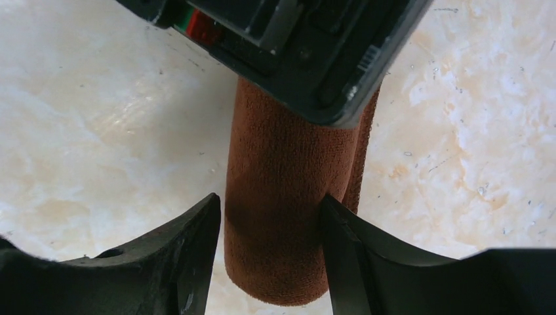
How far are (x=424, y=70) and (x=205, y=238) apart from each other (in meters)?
0.172

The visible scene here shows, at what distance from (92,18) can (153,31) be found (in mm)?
27

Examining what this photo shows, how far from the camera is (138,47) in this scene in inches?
5.53

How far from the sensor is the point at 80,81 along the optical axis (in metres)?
0.138

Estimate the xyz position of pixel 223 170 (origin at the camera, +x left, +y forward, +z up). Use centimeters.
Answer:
(3.2, 16.9, -0.6)

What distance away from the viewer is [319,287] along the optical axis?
14.6 centimetres

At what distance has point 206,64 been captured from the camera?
15.1 centimetres

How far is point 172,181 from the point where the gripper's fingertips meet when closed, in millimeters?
60

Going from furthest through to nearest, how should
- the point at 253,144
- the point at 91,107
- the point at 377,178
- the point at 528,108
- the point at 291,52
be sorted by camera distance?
the point at 528,108
the point at 377,178
the point at 91,107
the point at 253,144
the point at 291,52

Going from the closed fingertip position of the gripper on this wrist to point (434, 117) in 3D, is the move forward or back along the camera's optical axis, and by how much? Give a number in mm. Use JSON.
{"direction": "forward", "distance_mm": 50}

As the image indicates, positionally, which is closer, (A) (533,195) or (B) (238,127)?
(B) (238,127)

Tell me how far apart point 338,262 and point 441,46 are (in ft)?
0.538

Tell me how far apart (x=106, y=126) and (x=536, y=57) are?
0.295 m

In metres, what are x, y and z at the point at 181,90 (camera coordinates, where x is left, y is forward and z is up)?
(0.052, 0.151, 0.037)

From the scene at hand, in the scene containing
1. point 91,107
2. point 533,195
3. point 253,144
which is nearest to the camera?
point 253,144

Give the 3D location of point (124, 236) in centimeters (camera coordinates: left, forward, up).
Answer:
(9.0, 16.5, -4.5)

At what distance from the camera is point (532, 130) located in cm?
22.9

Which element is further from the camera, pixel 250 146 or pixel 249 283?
pixel 249 283

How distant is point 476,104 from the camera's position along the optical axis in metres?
0.206

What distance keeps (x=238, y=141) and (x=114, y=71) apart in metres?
0.075

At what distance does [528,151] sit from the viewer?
0.769 feet

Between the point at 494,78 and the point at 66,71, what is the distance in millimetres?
270

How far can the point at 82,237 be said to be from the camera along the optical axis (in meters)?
0.158

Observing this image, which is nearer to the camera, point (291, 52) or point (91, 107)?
point (291, 52)

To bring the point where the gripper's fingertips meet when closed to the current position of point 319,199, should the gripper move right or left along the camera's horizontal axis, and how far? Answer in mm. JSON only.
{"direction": "right", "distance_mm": 23}

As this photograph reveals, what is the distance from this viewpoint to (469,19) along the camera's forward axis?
0.608 feet

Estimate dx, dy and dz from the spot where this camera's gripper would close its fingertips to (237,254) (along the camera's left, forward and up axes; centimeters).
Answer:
(1.7, -0.6, -2.7)
